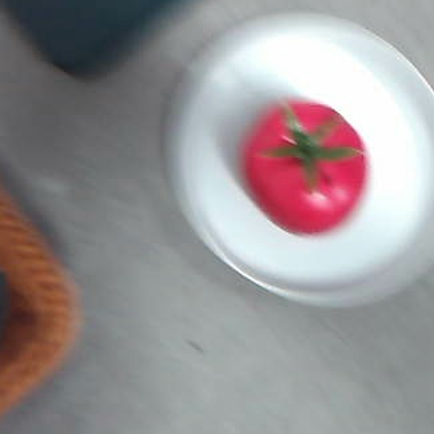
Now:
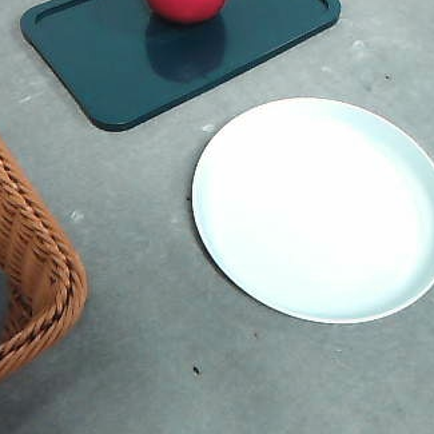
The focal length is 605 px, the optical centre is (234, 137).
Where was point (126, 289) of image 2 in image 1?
[119, 269]
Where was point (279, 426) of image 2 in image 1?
[279, 397]
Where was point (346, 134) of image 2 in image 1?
[346, 67]
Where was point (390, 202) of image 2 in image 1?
[392, 149]
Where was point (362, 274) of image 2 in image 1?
[360, 235]
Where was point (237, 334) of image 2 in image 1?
[234, 308]
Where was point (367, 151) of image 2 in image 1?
[370, 88]
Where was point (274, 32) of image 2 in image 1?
out of view
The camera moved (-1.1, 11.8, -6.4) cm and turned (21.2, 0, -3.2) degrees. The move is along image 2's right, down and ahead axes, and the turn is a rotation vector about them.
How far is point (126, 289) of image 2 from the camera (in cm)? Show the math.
In image 1: (119, 269)
Lens distortion: small
Corrected for the turn = (119, 269) rotated by (-21.2, 0, 3.2) degrees = (84, 529)
Disparity in y = 529 - 289 = 240 px
Pixels from centre = 529 - 137 = 392 px
Depth = (focal length · move down - pixels from centre · move ahead) / disparity = (605 · 11.8 - 392 · (-6.4)) / 240 = (7139 - (-2508.8)) / 240 = 9647.8 / 240 = 40.2 cm
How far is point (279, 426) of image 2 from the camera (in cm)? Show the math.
In image 1: (279, 397)
Lens distortion: small
Corrected for the turn = (279, 397) rotated by (-21.2, 0, 3.2) degrees = (266, 734)
Disparity in y = 734 - 426 = 308 px
Pixels from centre = 734 - 137 = 597 px
Depth = (focal length · move down - pixels from centre · move ahead) / disparity = (605 · 11.8 - 597 · (-6.4)) / 308 = (7139 - (-3820.8)) / 308 = 10959.8 / 308 = 35.6 cm
